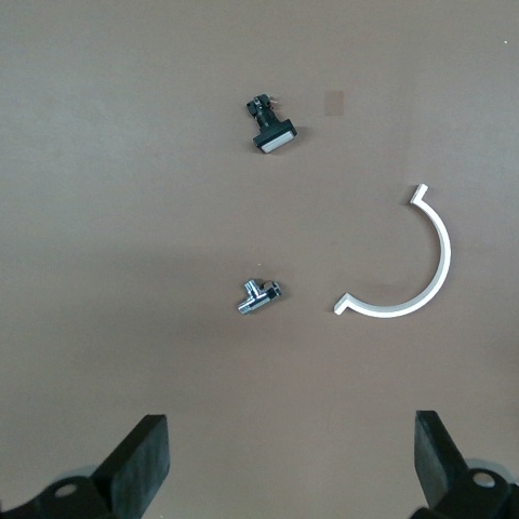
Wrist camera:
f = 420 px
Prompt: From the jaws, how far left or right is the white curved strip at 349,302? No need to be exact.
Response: right: 5 cm

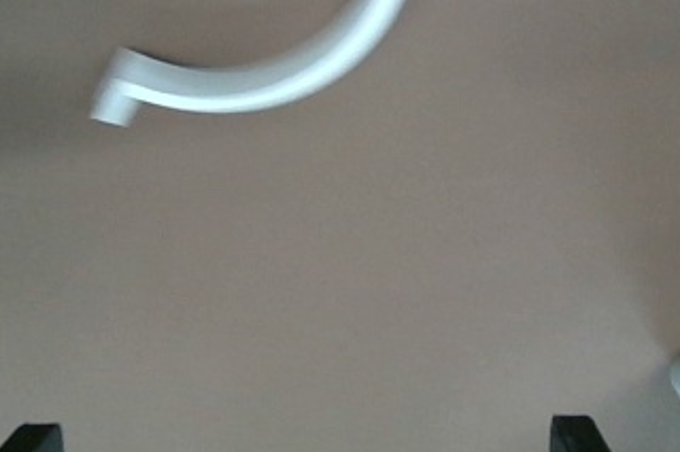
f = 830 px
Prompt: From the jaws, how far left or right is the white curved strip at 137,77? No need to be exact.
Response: left: 9 cm

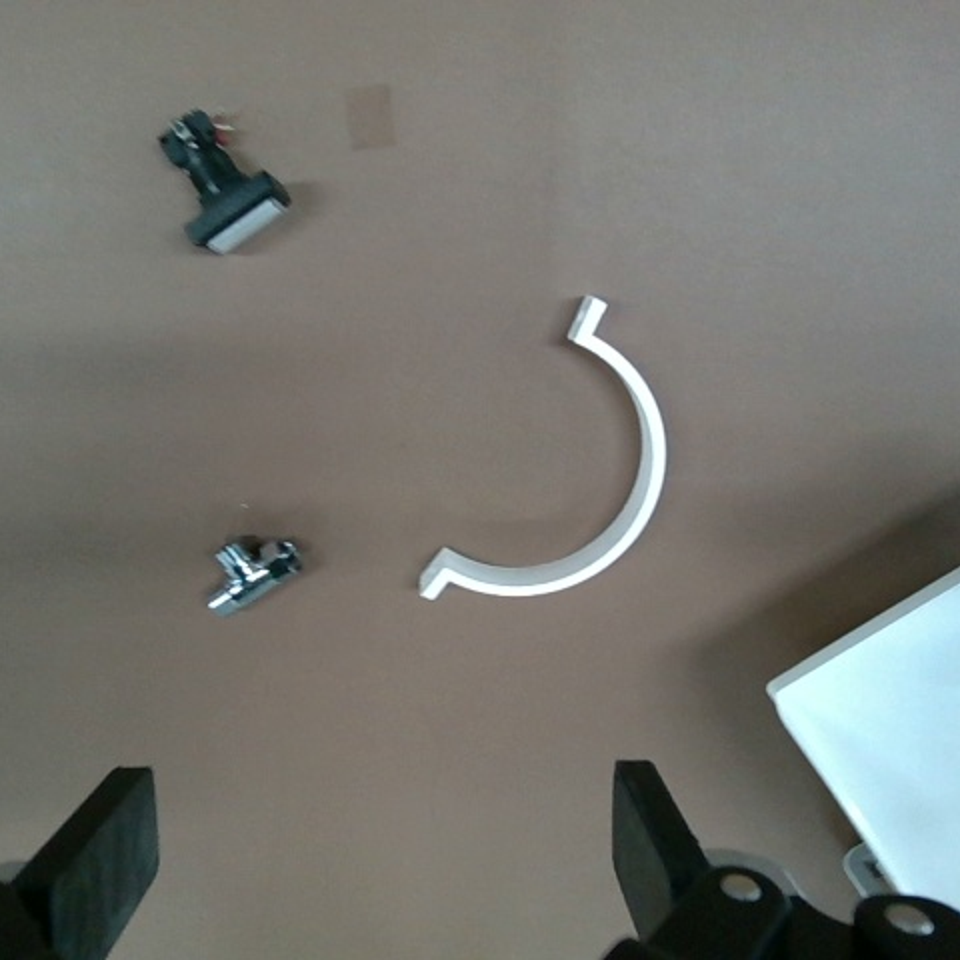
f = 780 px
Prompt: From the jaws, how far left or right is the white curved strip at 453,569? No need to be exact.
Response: right: 2 cm

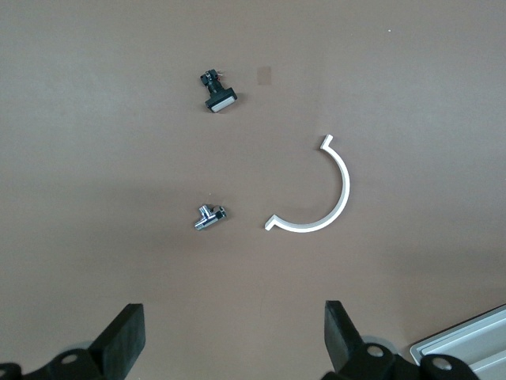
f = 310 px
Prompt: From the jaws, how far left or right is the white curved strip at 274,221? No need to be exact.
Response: right: 4 cm

